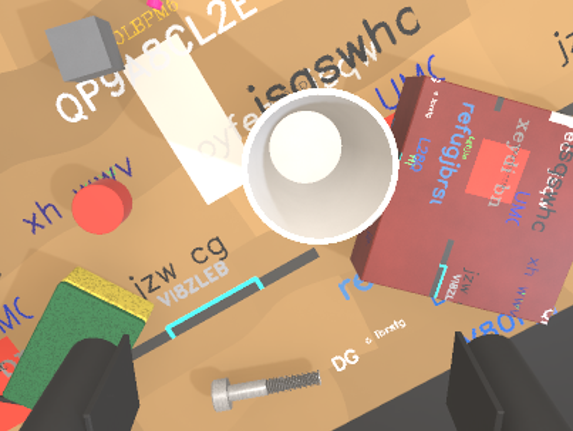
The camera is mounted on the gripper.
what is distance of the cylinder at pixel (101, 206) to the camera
0.325m
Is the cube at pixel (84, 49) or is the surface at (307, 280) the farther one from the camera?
the surface at (307, 280)
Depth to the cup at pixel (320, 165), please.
0.345m
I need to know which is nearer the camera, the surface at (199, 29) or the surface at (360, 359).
the surface at (199, 29)
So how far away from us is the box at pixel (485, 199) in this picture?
0.315m
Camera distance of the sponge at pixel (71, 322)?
0.333m
